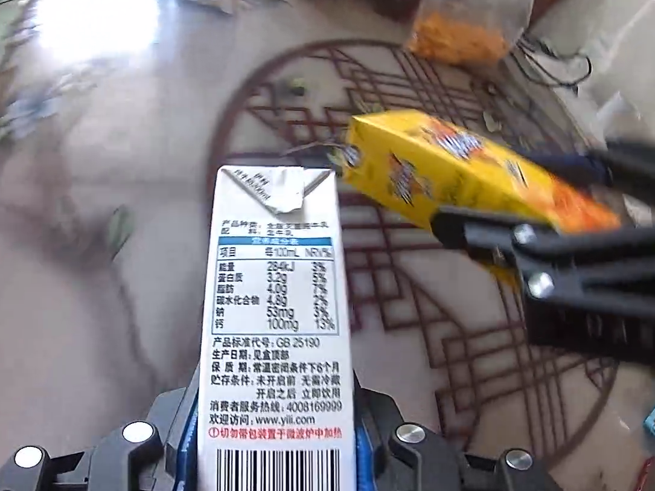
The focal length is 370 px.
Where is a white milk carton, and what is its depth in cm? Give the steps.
Location: (274, 324)
Edges: (199, 361), (350, 360)
Size in the image = sqrt((350 - 199)**2 + (361 - 360)**2) = 151 px
Real size ~ 3.7 cm
Distance = focal length * real size / size in the image = 370 * 3.7 / 151 = 9.1 cm
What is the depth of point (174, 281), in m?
0.201
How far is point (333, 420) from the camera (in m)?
0.080
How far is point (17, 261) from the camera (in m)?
0.187
